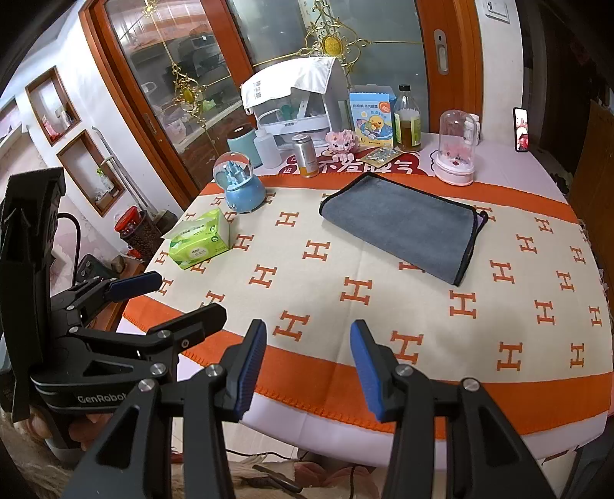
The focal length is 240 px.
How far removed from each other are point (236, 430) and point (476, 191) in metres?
1.331

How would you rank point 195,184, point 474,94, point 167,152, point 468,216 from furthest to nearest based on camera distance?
1. point 195,184
2. point 167,152
3. point 474,94
4. point 468,216

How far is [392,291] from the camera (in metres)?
0.350

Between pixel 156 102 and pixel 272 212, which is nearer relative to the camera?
pixel 272 212

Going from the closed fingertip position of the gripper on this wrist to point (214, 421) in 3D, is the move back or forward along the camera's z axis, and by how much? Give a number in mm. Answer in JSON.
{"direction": "back", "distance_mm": 71}

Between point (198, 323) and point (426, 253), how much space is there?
0.345 m

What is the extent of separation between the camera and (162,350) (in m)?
0.095

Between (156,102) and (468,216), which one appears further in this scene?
(156,102)

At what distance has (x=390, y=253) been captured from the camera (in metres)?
0.387

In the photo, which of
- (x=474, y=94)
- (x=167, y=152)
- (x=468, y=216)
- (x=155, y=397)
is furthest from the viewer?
(x=167, y=152)

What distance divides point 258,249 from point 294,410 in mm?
318

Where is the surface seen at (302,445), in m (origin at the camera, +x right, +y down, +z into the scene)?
(-0.008, 0.243, 0.246)

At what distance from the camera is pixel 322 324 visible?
0.348m

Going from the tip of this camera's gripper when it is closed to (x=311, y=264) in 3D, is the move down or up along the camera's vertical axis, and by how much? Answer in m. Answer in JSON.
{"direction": "up", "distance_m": 0.035}

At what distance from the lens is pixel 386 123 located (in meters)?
0.555

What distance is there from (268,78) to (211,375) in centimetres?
76.1

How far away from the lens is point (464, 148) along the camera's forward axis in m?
0.393

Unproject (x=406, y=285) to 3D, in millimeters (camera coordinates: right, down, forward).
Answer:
(156, 34, 351)

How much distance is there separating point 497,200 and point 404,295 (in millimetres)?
352

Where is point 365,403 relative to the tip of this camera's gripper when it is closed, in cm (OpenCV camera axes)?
(7.4, 14.7, 13.3)

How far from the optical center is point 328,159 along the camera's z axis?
2.102 ft

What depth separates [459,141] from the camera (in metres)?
0.387

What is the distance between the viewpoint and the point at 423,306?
1.052ft

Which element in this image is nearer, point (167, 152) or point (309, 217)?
point (309, 217)

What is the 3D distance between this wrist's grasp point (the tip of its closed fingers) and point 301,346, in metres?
0.224

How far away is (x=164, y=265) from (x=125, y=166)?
138.9 cm

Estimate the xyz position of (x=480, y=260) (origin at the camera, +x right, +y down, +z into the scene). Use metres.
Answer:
(0.304, -0.006, 0.334)
